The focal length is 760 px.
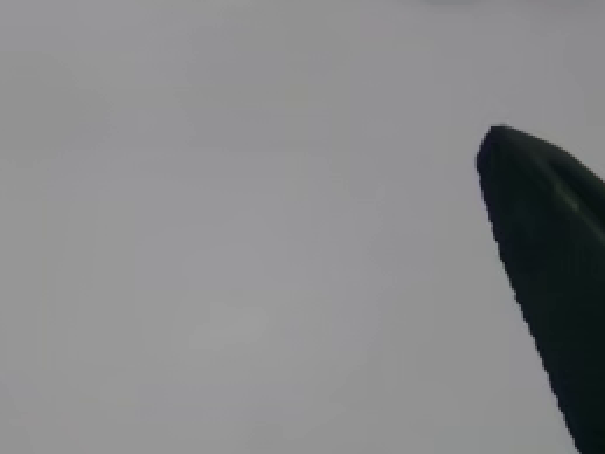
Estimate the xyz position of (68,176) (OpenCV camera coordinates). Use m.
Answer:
(-0.097, -0.021, 0.306)

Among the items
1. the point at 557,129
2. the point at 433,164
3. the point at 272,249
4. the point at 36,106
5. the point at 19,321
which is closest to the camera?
the point at 19,321

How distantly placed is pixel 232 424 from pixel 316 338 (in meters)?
0.05

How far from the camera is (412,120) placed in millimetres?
380

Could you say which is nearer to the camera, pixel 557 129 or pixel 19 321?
pixel 19 321

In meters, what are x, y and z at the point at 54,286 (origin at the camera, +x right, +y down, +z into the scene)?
(-0.090, 0.022, 0.268)

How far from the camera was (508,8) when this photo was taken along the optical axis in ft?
1.55

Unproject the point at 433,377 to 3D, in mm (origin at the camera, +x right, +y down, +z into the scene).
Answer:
(43, 52, 282)

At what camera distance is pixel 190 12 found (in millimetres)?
407

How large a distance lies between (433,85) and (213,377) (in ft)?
0.69

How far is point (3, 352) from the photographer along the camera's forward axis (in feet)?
0.81

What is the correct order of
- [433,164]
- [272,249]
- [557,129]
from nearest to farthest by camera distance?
[272,249] < [433,164] < [557,129]

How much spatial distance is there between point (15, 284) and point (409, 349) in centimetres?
14.4

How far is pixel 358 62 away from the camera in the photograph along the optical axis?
40.5cm

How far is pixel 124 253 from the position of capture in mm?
286

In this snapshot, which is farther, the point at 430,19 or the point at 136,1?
the point at 430,19

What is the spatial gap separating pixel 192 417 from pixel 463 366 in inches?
3.92

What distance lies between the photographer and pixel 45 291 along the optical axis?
10.46 inches

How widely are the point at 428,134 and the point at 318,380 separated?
0.15 m

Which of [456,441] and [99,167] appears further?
[99,167]

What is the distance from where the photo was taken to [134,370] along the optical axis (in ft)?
0.83

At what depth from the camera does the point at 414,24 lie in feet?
1.45

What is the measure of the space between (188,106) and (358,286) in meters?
0.12
